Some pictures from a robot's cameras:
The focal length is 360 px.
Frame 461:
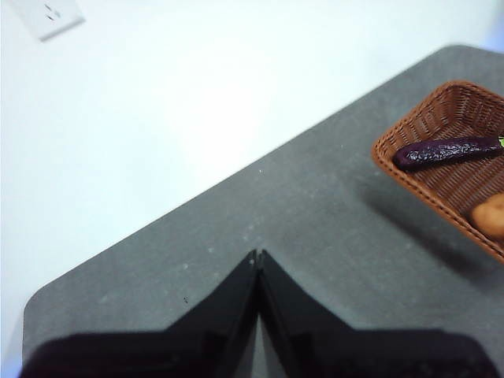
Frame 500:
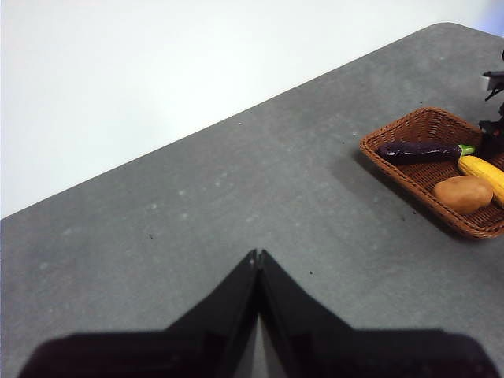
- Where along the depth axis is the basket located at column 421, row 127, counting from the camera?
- about 746 mm
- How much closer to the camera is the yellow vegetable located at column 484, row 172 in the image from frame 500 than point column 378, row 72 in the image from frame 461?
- 400 mm
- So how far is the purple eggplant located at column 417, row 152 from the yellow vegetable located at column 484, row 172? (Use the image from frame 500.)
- about 113 mm
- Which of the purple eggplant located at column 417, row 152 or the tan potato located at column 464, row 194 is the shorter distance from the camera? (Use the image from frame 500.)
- the tan potato
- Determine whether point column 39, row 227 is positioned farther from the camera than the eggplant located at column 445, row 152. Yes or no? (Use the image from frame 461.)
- yes
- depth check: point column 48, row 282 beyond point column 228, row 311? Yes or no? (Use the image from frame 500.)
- yes
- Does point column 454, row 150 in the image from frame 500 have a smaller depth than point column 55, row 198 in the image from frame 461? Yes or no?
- yes
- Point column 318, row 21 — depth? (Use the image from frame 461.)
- about 838 mm
